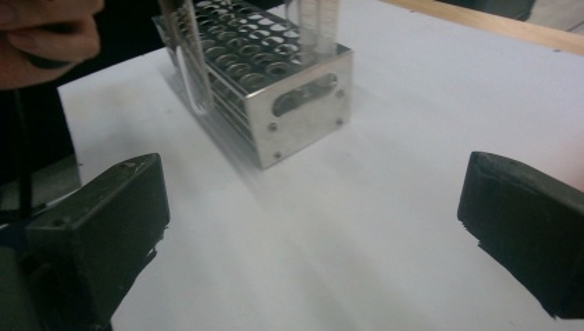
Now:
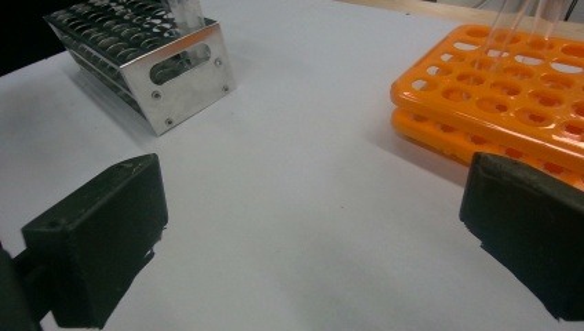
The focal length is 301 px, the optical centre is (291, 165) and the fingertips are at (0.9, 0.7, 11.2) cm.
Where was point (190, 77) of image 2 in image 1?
[309, 109]
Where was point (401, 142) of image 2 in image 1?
out of view
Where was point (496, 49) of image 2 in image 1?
out of view
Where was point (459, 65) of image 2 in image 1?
out of view
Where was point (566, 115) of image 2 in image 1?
out of view
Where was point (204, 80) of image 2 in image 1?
[322, 113]
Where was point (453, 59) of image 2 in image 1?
out of view
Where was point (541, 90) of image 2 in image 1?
out of view
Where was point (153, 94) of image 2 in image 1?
[270, 126]
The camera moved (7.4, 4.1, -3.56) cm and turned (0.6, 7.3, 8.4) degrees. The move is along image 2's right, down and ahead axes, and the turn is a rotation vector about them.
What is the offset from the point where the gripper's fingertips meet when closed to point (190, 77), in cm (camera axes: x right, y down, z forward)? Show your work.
Match in image 1: (309, 109)
Lens distortion: small
Without the rotation = (309, 109) rotated by (-0.6, -7.3, -8.4) degrees = (263, 113)
Shift in x = 263 - 190 = 73 px
Pixels from centre = 263 - 291 = -28 px
Depth = (focal length * move right - pixels from centre * move ahead) / shift = (301 * 7.4 - (-28) * (-3.56)) / 73 = (2227.4 - 99.68) / 73 = 2127.72 / 73 = 29.1 cm
Right of the camera = (x - centre x) * depth / focal length = (190 - 291) * 29.1 / 301 = -9.8 cm
Down from the camera = (y - centre y) * depth / focal length = (77 - 165) * 29.1 / 301 = -8.5 cm
From the fingertips = (right, down, depth) - fingertips = (-9.8, -8.5, 29.1) - (0.9, 0.7, 11.2) = (-10.7, -9.2, 17.9) cm
Between the fingers? no
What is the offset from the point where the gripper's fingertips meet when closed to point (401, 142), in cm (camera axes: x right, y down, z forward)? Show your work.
Match in image 1: out of view, so can't triangulate
Estimated depth: about 24.3 cm
Right of the camera = (x - centre x) * depth / focal length = (401 - 291) * 24.3 / 301 = 8.9 cm
Down from the camera = (y - centre y) * depth / focal length = (142 - 165) * 24.3 / 301 = -1.9 cm
From the fingertips = (right, down, depth) - fingertips = (8.9, -1.9, 24.3) - (0.9, 0.7, 11.2) = (8.0, -2.6, 13.1) cm
Between the fingers? no
